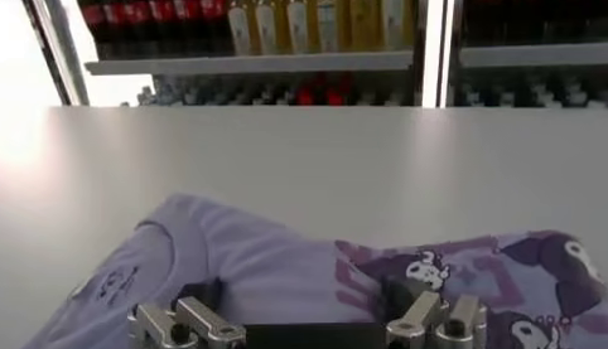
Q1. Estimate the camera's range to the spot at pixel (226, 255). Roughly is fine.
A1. ~249mm.

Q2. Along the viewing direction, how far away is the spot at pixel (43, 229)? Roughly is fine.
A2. ~320mm.

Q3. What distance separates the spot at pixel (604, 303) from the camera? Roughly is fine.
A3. ~191mm.

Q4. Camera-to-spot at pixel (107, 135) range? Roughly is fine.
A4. ~475mm.

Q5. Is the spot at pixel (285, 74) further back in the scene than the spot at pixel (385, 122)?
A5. Yes.

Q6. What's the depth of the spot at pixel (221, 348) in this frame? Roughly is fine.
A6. ~150mm.

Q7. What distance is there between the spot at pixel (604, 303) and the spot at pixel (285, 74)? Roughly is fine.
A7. ~1153mm.

